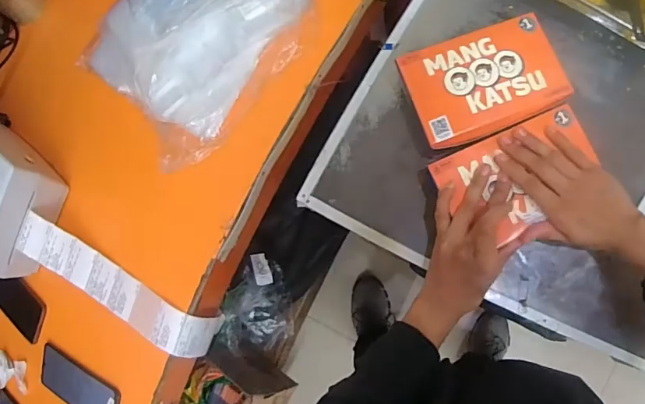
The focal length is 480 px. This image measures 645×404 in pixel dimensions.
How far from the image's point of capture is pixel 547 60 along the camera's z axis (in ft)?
1.540

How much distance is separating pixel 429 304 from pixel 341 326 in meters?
0.832

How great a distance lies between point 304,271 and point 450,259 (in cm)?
78.7

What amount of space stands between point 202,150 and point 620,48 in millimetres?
561

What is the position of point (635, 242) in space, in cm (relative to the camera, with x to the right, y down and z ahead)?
(29.9, 4.5, 39.4)

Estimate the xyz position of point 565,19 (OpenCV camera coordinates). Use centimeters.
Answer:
(30.4, -23.7, 53.0)

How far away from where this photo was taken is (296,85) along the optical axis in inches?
23.92

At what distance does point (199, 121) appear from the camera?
0.624 metres

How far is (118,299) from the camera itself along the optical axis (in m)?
0.630

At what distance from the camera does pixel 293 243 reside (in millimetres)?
1204

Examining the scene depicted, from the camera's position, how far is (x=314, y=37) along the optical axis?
621 mm

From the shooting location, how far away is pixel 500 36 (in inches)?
19.17

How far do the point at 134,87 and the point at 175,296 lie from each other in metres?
0.285

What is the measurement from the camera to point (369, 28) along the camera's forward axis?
69.4 centimetres

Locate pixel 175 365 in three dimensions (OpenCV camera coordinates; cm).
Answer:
(-21.0, 21.9, 61.1)

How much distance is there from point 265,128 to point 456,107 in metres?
0.242

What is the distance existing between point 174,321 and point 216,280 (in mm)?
81

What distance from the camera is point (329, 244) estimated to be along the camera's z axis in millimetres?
1284
